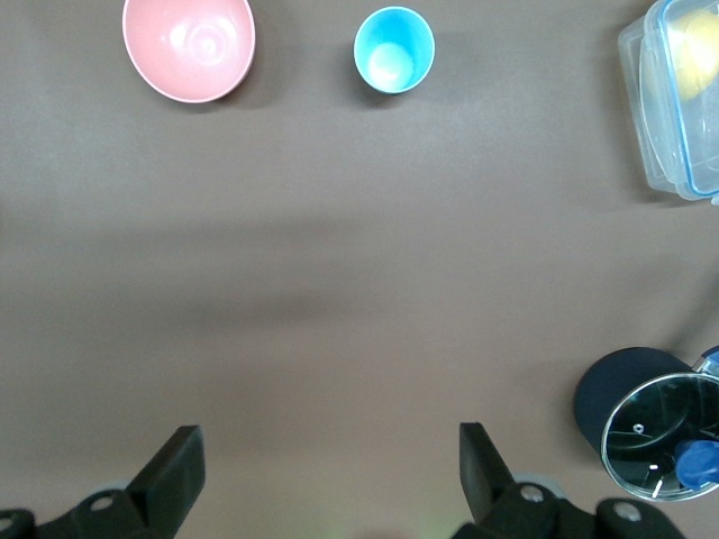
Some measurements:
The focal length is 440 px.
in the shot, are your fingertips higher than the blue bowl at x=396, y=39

no

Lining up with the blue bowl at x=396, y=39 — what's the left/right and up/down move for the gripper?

51 mm right, then 274 mm up

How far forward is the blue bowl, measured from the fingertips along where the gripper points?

340 mm

